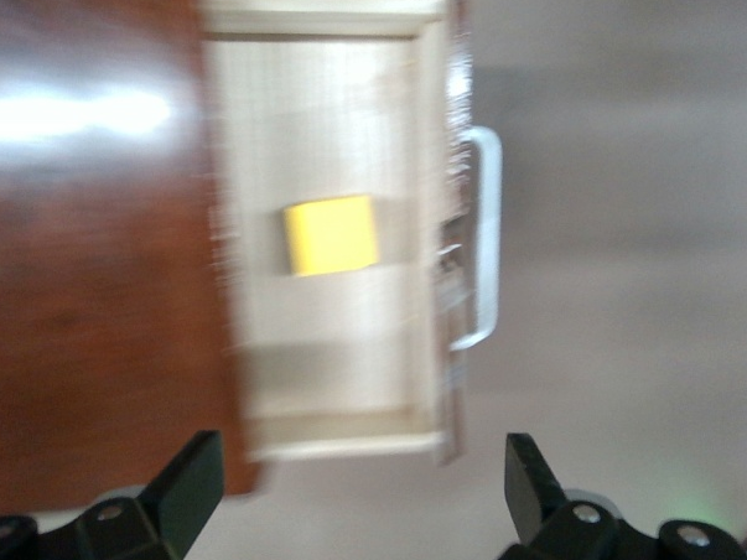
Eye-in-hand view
With respect to the fingers, the drawer seen at [328, 134] is located on the left.
Ignoring sideways offset, the drawer seen at [328, 134] is ahead of the fingertips along the approach axis by 207 millimetres.
For pointing at the drawer seen at [328, 134], the required shift in the wrist image is up.
